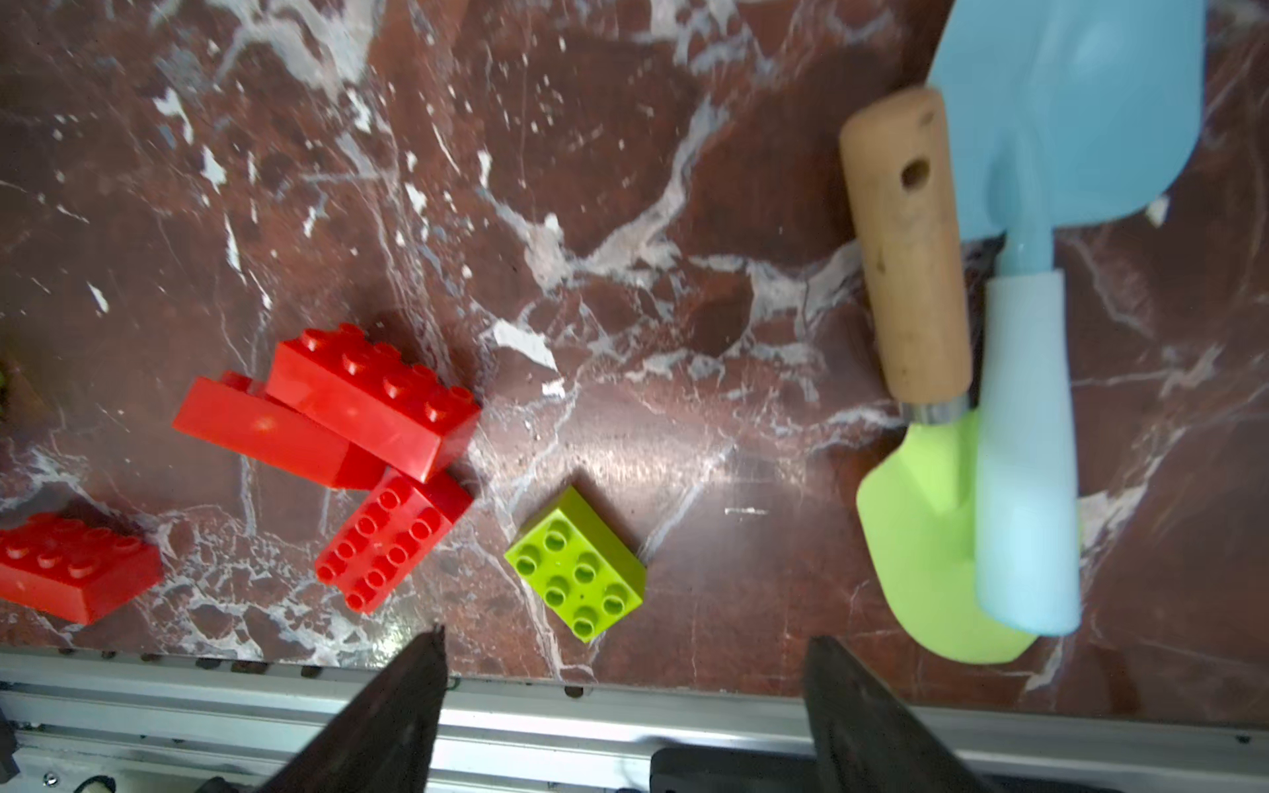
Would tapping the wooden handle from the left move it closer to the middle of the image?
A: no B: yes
A

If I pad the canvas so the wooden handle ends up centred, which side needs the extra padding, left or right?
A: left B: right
B

